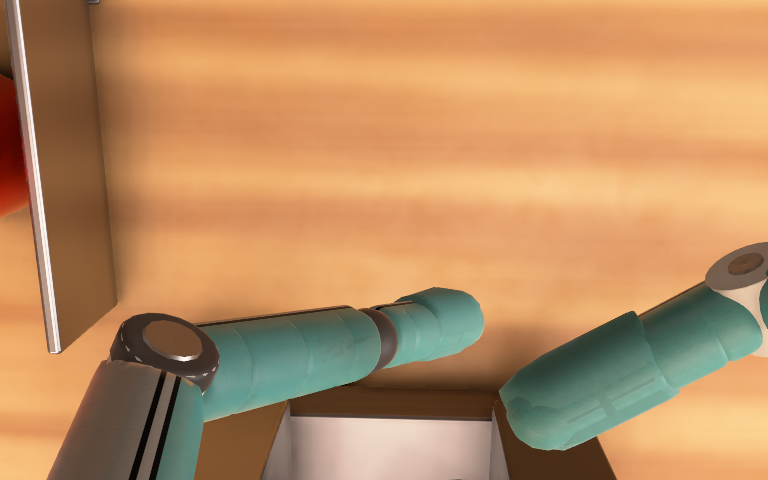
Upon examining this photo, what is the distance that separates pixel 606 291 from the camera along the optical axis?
337 mm

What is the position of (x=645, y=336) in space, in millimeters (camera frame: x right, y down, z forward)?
(41, 15, 111)

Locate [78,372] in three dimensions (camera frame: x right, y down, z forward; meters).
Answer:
(-0.154, 0.067, 0.359)

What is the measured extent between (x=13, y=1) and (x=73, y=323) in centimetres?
12.9

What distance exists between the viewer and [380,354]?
13.7 cm

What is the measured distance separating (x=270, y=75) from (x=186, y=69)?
3.8 centimetres

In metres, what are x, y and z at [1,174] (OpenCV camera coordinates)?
(-0.149, -0.026, 0.277)

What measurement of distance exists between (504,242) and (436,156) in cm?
5.2

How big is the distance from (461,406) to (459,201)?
0.315 feet

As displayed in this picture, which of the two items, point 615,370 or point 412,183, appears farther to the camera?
point 412,183

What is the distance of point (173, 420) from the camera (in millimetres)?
84

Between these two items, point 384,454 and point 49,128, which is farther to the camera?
point 384,454

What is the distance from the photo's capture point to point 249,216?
0.334 meters

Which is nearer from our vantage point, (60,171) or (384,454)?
(60,171)

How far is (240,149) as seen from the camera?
326mm

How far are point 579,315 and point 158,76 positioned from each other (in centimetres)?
22.4

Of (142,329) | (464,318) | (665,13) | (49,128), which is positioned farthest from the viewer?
(665,13)

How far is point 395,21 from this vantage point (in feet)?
1.014

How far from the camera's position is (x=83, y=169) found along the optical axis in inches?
12.13

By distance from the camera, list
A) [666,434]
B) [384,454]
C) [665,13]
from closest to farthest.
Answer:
[665,13], [384,454], [666,434]

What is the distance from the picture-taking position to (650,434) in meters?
0.355

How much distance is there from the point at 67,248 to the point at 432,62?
0.174 metres

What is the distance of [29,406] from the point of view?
0.365m
